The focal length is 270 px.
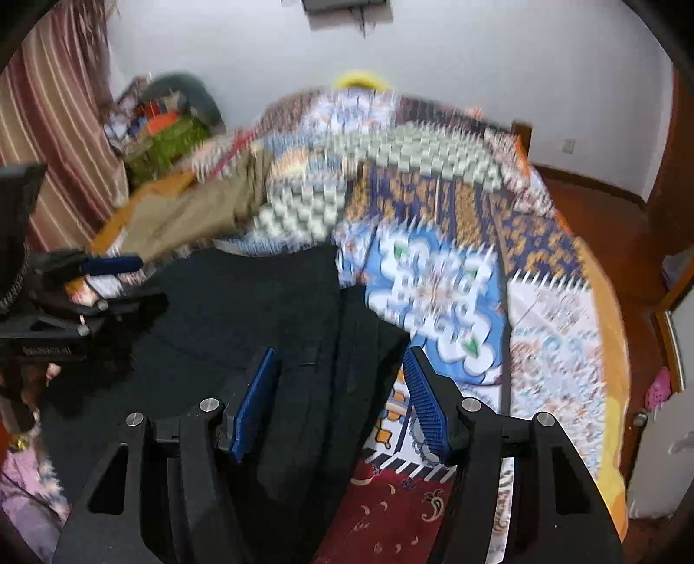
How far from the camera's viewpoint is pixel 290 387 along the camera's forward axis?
0.107 metres

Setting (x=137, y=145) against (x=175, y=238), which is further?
(x=137, y=145)

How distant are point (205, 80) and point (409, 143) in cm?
158.9

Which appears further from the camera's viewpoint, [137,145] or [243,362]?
[137,145]

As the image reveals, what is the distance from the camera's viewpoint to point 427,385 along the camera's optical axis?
3.41 inches

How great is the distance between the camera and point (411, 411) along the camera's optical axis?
0.505ft

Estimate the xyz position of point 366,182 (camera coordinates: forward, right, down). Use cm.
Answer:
(28.5, 3.0, -12.0)

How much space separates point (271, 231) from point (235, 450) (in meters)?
0.257

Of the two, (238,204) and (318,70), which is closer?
(238,204)

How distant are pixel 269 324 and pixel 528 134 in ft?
3.064

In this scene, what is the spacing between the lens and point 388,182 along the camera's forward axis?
0.270 metres

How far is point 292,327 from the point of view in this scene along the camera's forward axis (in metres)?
0.127

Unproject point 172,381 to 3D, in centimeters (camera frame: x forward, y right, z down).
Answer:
(12.2, -9.3, 5.1)

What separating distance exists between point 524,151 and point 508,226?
0.316 metres

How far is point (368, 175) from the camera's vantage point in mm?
284

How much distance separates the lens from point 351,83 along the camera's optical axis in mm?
1095

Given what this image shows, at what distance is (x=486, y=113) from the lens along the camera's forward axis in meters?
1.036
